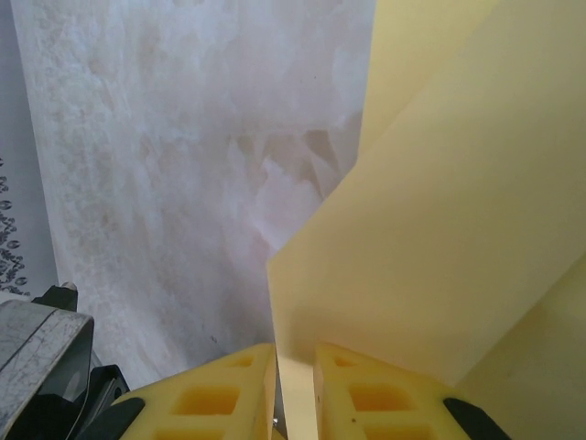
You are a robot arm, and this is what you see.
### For my depth test, please say which of the paper at (458, 230) and pixel (106, 297) is the farther object.
A: pixel (106, 297) B: the paper at (458, 230)
A: pixel (106, 297)

### Which one is closer up, pixel (71, 220) or pixel (412, 135)?
A: pixel (412, 135) B: pixel (71, 220)
A: pixel (412, 135)

### Hey, which is nearer the camera, pixel (264, 61) or pixel (561, 361)?
A: pixel (561, 361) B: pixel (264, 61)
A: pixel (561, 361)

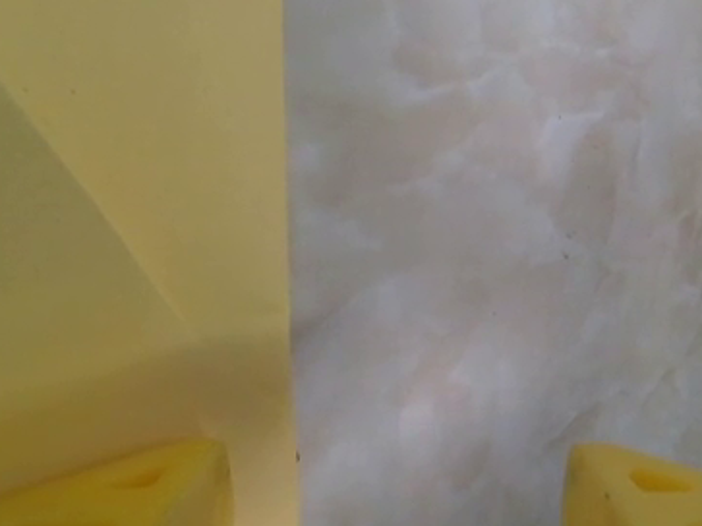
### For my depth test, please say which of pixel (455, 501) and pixel (213, 29) is the farther object.
A: pixel (455, 501) B: pixel (213, 29)
A: pixel (455, 501)

### Which one is closer up, pixel (432, 10) or the paper at (18, 213)?
A: pixel (432, 10) B: the paper at (18, 213)
B: the paper at (18, 213)

### Hey, which is nearer the camera, pixel (217, 455) or pixel (347, 300)?
A: pixel (347, 300) B: pixel (217, 455)
B: pixel (217, 455)

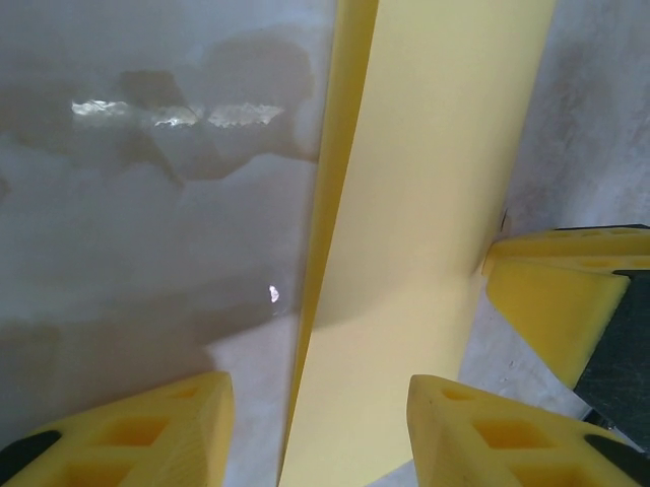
### For my depth test, please say which of pixel (239, 223) and the strip at (427, 203) is the farther object.
A: the strip at (427, 203) B: pixel (239, 223)
A: the strip at (427, 203)

### Which one is closer up, pixel (262, 337) or pixel (164, 235)?
A: pixel (164, 235) B: pixel (262, 337)
A: pixel (164, 235)

### Hey, which is nearer the camera, pixel (577, 36) or pixel (550, 330)?
A: pixel (550, 330) B: pixel (577, 36)
A: pixel (550, 330)

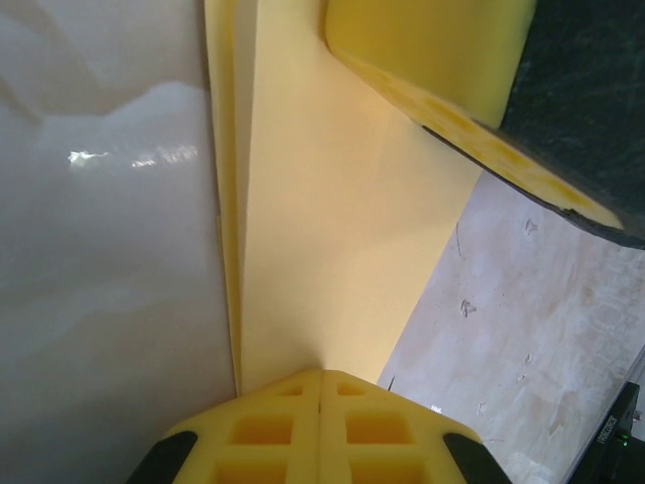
### For my depth test, please say which of pixel (187, 77) and the paper at (333, 232) is the farther object.
A: the paper at (333, 232) B: pixel (187, 77)
A: the paper at (333, 232)

### Which one is closer up, pixel (641, 294) or pixel (244, 316)?
A: pixel (641, 294) B: pixel (244, 316)
B: pixel (244, 316)

### Hey, which is nearer the camera, pixel (638, 309) or pixel (206, 113)?
A: pixel (638, 309) B: pixel (206, 113)
B: pixel (206, 113)

